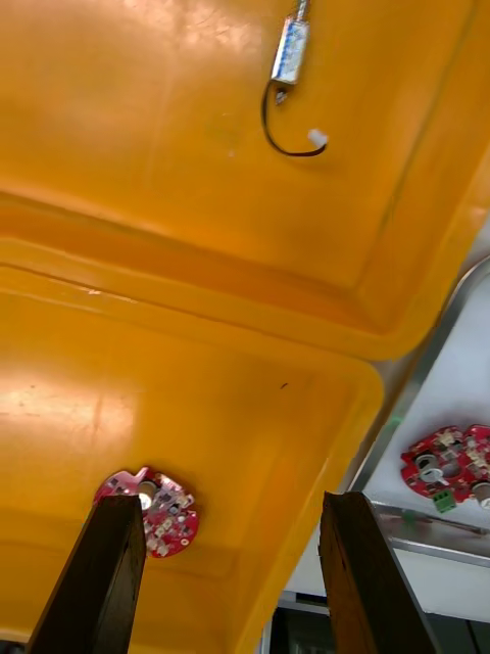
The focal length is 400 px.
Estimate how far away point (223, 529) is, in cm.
36.0
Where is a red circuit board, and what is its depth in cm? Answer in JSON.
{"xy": [168, 521], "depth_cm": 33.3}
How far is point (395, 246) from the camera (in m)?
0.245
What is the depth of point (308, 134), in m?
0.239
